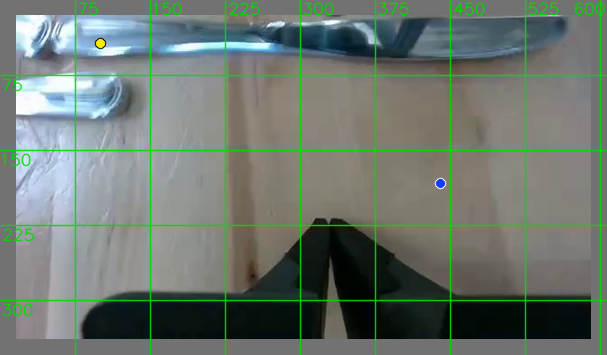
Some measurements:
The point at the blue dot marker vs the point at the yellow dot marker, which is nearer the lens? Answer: point at the blue dot marker
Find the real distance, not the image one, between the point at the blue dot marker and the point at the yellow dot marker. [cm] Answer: 15.7
